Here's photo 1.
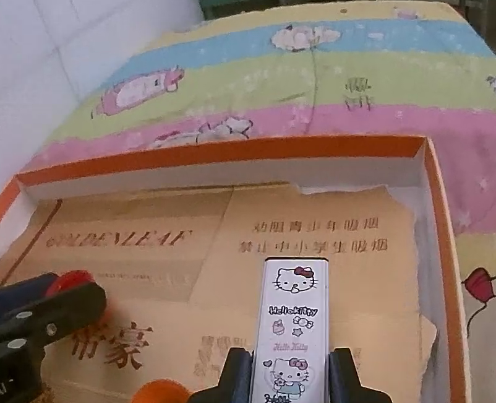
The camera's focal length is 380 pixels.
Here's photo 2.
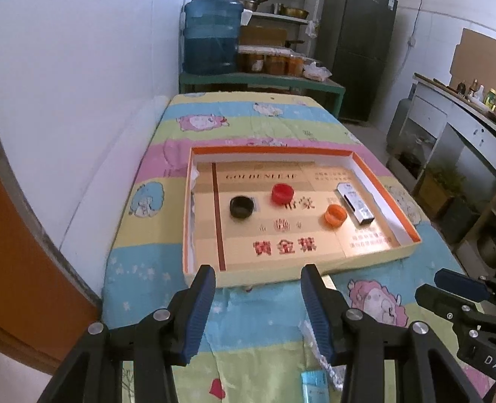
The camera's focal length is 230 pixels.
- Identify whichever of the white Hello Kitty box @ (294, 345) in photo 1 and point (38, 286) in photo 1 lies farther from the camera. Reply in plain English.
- Point (38, 286) in photo 1, by depth.
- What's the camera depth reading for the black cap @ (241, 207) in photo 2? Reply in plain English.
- Depth: 28.5 centimeters.
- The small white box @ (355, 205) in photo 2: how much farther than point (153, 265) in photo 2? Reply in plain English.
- Just about 8.3 centimeters.
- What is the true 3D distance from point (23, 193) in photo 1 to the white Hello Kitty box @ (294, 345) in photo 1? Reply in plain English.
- ~26.4 centimeters
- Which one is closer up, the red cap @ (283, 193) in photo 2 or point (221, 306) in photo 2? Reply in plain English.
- Point (221, 306) in photo 2, it seems.
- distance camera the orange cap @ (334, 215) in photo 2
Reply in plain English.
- It's 30.2 centimeters away.
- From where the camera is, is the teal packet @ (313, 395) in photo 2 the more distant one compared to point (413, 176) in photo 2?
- no
